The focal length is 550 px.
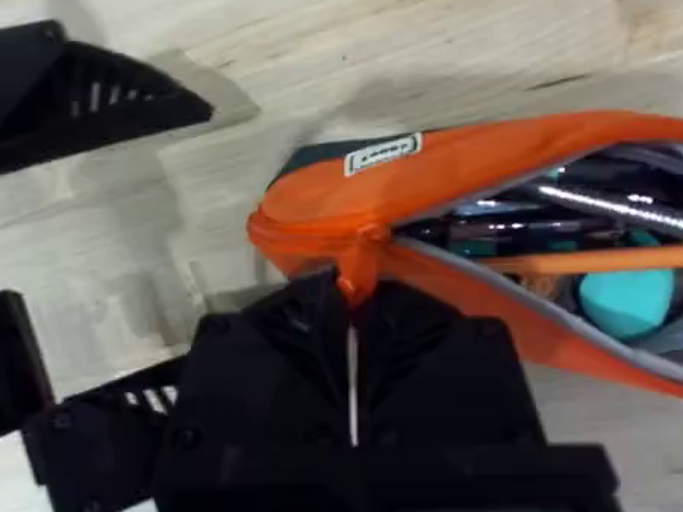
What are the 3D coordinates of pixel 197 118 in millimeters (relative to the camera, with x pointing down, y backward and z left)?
(-60, -242, 63)

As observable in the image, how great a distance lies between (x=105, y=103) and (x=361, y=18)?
0.452 feet

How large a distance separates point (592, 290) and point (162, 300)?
23.0 cm

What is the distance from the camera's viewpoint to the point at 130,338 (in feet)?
1.087

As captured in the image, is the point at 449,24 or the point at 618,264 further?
the point at 449,24

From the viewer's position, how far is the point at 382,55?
11.23 inches

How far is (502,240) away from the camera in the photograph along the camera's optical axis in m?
0.251

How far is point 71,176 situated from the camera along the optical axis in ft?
1.063

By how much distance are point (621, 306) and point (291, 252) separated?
149 mm

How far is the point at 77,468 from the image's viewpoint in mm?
183

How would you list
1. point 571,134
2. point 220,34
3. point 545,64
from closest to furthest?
point 571,134, point 545,64, point 220,34

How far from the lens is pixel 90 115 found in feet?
0.710

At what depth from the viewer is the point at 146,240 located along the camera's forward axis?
0.321 metres

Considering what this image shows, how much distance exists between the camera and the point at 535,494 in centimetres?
10.3

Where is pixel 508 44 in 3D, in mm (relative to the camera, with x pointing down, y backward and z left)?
(-106, -275, -83)

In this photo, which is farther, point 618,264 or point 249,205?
point 249,205

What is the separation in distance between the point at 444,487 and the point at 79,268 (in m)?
0.288

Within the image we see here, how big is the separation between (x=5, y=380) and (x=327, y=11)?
0.733ft

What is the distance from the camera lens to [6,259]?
338 millimetres

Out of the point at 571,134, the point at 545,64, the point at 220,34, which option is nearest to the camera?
the point at 571,134

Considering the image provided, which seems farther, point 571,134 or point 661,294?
point 661,294

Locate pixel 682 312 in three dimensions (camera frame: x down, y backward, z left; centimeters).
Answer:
(2.5, -24.4, -15.1)

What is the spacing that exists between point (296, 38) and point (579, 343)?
204mm
